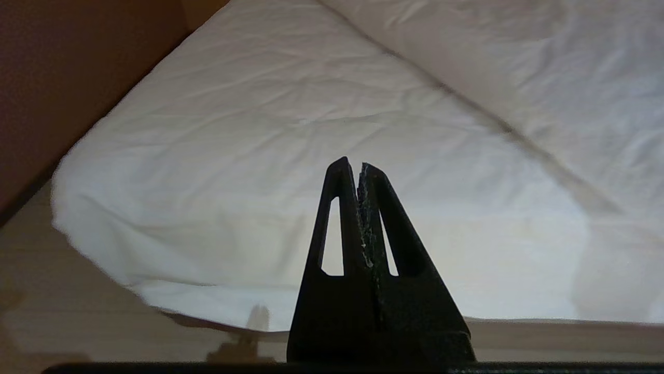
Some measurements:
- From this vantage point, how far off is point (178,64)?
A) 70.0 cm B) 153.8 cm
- A) 70.0 cm
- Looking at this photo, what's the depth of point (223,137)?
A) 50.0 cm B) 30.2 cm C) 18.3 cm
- A) 50.0 cm
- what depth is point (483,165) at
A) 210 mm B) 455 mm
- B) 455 mm
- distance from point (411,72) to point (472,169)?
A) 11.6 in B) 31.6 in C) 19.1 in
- A) 11.6 in
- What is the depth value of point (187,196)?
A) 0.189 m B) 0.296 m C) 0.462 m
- C) 0.462 m
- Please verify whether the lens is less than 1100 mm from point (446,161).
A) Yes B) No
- A) Yes
